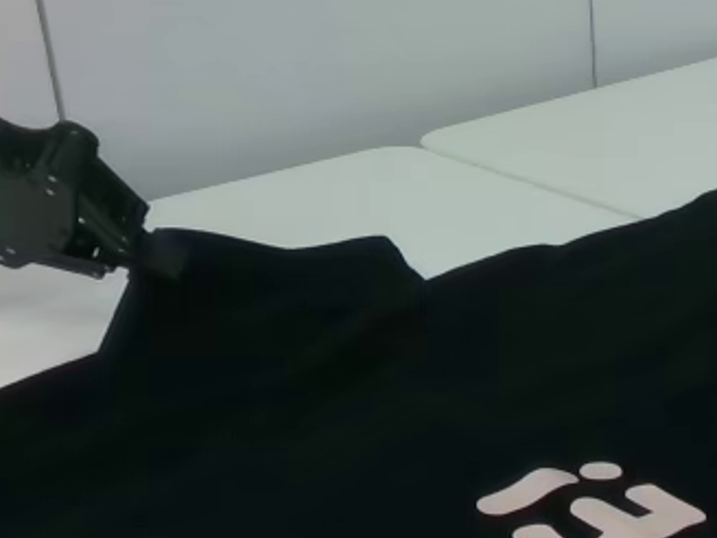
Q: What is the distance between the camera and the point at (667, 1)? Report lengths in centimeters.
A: 98.0cm
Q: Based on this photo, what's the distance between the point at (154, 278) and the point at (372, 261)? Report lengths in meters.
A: 0.100m
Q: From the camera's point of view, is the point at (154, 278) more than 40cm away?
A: Yes
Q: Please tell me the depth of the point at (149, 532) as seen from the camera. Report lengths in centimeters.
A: 43.2cm
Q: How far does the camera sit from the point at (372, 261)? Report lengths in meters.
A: 0.618m
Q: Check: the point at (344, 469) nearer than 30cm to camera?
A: No
